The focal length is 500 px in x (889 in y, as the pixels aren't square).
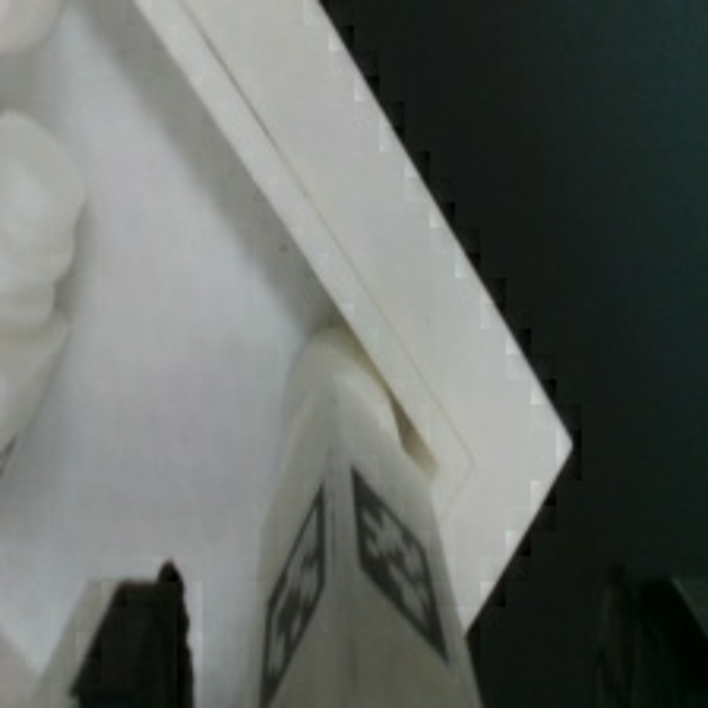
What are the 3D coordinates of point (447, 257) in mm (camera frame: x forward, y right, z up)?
(126, 22, 13)

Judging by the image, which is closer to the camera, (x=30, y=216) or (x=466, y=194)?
(x=30, y=216)

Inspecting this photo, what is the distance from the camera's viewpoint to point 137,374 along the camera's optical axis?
15.1cm

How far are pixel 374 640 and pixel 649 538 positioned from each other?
14.7 centimetres

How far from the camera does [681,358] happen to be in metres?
0.168

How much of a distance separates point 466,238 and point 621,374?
61mm

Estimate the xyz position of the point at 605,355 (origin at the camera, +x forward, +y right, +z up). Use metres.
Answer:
(0.165, 0.081, -0.001)

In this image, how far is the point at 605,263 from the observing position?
0.160 m

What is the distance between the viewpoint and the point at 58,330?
5.48 inches

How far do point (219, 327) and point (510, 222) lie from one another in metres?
0.091

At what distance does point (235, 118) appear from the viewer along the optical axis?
11.5 centimetres

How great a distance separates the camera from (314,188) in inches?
4.72

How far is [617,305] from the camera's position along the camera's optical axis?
16.3 centimetres

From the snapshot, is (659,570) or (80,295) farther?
(659,570)

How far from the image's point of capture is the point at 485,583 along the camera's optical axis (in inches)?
5.61

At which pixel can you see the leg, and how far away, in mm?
(355, 538), 87 mm

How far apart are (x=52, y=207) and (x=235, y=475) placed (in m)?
0.066
